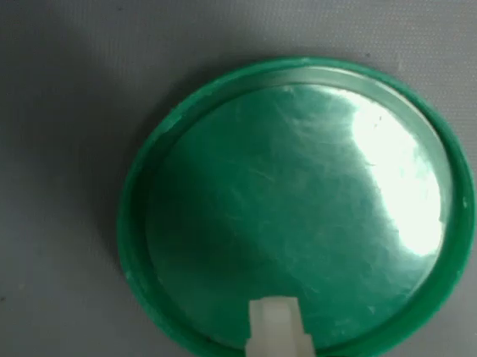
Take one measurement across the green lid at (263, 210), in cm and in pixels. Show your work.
Actual size: about 8.8 cm
Opposite edges: (119, 211), (475, 209)
Size in pixels = sqrt((475 - 119)^2 + (211 - 209)^2) = 356 px
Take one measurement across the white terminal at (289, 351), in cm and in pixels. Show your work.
Actual size: about 1.3 cm
Opposite edges: (246, 355), (314, 349)
Size in pixels = sqrt((314 - 246)^2 + (355 - 349)^2) = 68 px
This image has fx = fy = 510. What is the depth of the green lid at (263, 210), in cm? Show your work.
Depth = focal length * actual size / size in pixels = 510 * 8.8 / 356 = 12.6 cm
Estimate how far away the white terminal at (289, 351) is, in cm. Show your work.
Depth = focal length * actual size / size in pixels = 510 * 1.3 / 68 = 9.8 cm
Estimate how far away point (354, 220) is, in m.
0.134
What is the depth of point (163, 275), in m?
0.138
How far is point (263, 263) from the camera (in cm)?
13.8
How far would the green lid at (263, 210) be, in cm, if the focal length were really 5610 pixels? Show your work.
Depth = focal length * actual size / size in pixels = 5610 * 8.8 / 356 = 138.7 cm
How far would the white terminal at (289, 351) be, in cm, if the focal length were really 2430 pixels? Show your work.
Depth = focal length * actual size / size in pixels = 2430 * 1.3 / 68 = 46.5 cm
